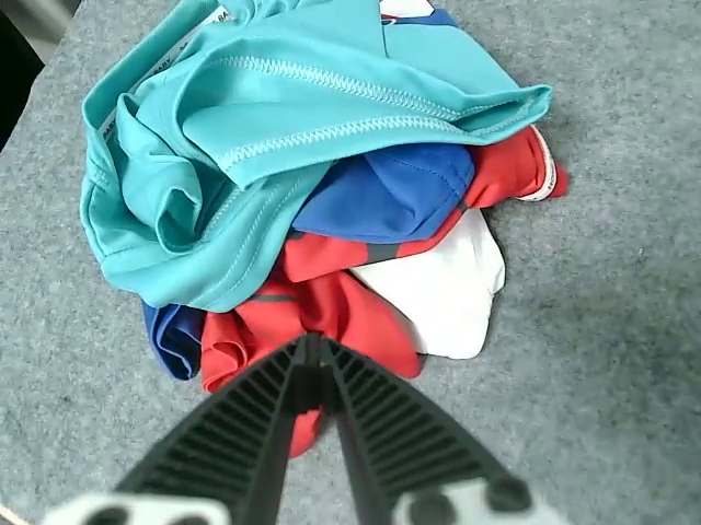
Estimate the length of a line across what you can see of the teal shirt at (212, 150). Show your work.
True size ≈ 19.1 cm
Opposite edges: (85, 230), (416, 25)
Size in the image = √((416 - 85)² + (230 - 25)²) = 389 px
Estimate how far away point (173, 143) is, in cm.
24.0
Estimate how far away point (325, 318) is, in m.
0.243
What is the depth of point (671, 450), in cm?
23.9
